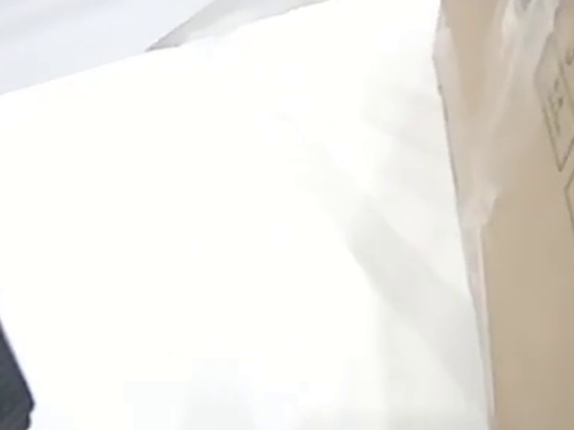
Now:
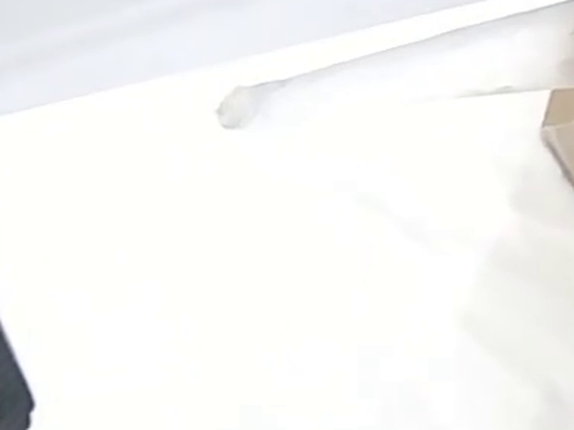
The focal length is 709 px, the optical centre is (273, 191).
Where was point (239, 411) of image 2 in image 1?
out of view
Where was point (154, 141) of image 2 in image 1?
[45, 152]
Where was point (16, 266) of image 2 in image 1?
out of view
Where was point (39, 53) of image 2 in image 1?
out of view
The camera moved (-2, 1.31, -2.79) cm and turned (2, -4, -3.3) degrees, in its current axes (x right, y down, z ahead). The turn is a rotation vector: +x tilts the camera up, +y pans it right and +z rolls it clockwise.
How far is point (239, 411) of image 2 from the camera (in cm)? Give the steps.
Same point in image 1: out of view, so can't triangulate
Depth ≈ 26.2 cm
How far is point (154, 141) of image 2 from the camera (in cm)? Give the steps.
Same point in image 1: (45, 152)
Lens distortion: small
With the camera's turn undone = (45, 152) rotated by (-2, 4, 3.3) degrees = (101, 166)
Shift in x = 101 - 154 = -53 px
Pixels from centre = 101 - 273 = -172 px
Depth = (focal length × move right - pixels from centre × move ahead) / shift = (709 × (-2) - (-172) × (-2.79)) / (-53) = (-1418 - 479.88) / (-53) = -1897.88 / (-53) = 35.8 cm
